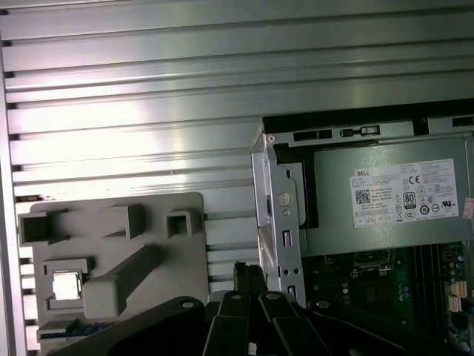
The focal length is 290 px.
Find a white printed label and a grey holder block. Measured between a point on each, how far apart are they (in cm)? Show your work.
White printed label: pixel (410, 192), depth ≈ 21.3 cm
Grey holder block: pixel (37, 226), depth ≈ 34.9 cm
Offset in the image plane ≈ 36.9 cm
Depth offset = 34.9 − 21.3 = 13.6 cm
Straight-line distance = √(offset in the image plane² + depth offset²) = √(36.9² + 13.6²) = 39.3 cm
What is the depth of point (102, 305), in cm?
22.6
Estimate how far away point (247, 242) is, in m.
0.370
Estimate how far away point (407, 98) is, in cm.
36.6
